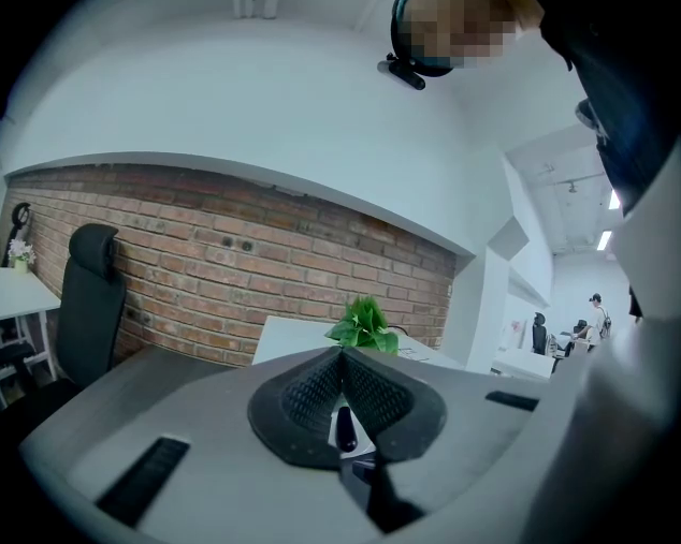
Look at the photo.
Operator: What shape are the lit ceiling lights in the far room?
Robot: Long, thin rectangles.
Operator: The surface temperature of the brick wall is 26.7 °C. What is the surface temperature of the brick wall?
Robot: The brick wall's surface temperature is 26.7 °C.
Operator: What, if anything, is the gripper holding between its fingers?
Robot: Nothing clearly held; a small dark object is visible just below the fingertips.
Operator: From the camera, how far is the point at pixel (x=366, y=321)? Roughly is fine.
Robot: roughly 12 in
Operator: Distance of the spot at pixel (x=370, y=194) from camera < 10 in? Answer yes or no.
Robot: no
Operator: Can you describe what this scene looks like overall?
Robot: This is a wide, distorted view of a bright office-like room with white walls and a long stretch of exposed brick. There are light-coloured desks, black office chairs and some greenery, with a person close to the camera on the right. Further back, another area with ceiling lights and someone in it can be seen.
